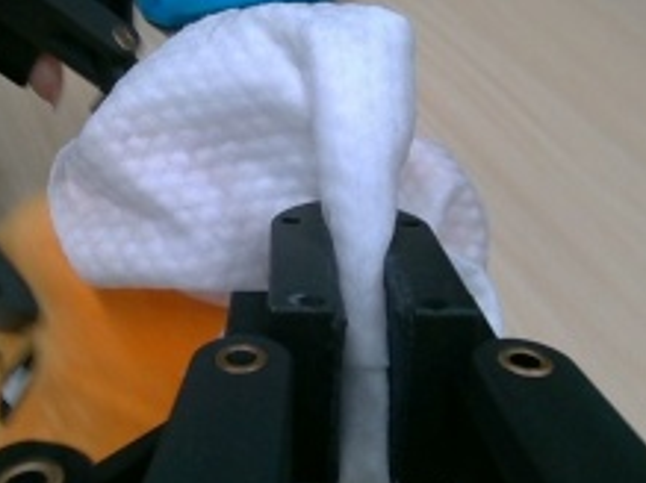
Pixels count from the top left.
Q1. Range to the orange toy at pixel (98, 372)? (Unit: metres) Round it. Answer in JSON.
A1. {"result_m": 0.12}

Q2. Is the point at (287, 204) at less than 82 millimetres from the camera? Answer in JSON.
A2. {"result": false}

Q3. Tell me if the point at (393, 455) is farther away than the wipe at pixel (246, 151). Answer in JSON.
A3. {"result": false}

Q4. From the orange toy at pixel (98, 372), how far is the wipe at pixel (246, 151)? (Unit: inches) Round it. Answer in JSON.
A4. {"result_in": 2}

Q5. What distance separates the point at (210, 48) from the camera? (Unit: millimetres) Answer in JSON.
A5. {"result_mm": 109}

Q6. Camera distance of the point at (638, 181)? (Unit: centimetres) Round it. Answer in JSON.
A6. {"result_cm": 34}

